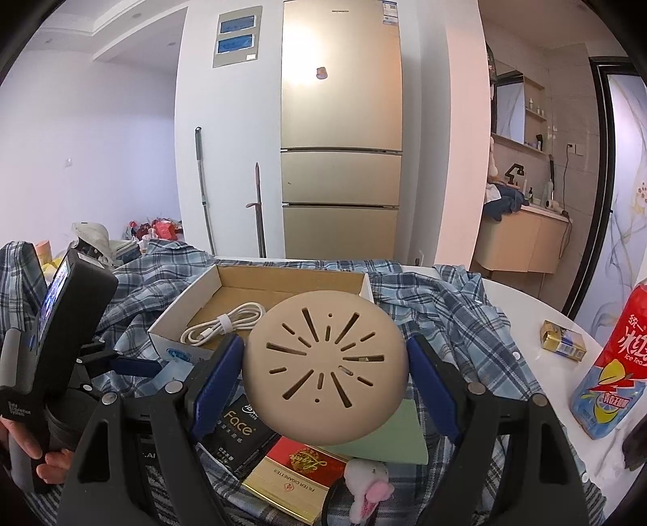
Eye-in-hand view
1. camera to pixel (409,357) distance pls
Its depth is about 106 mm.
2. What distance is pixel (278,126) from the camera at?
1360 mm from the camera.
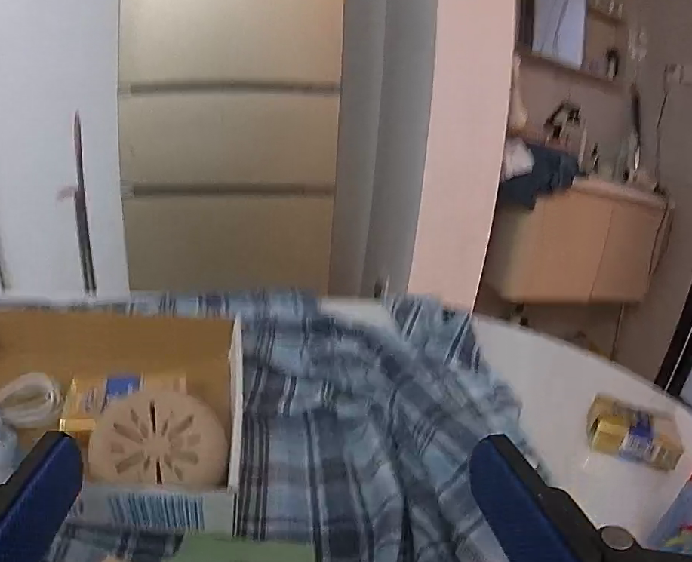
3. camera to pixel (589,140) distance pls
Its depth is about 1739 mm.
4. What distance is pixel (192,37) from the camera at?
903 mm from the camera.
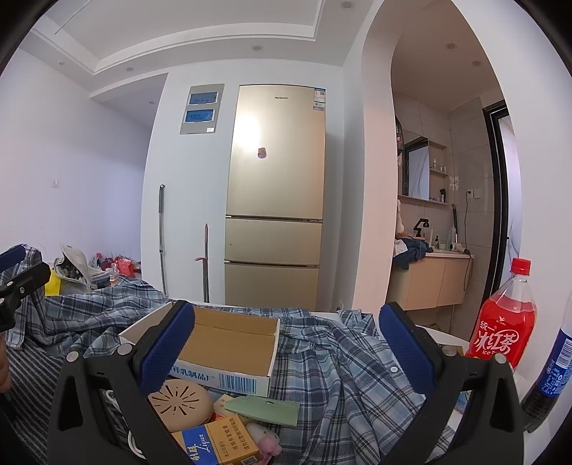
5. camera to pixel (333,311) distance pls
Its depth is about 1679 mm.
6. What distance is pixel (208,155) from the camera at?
1609 mm from the camera.
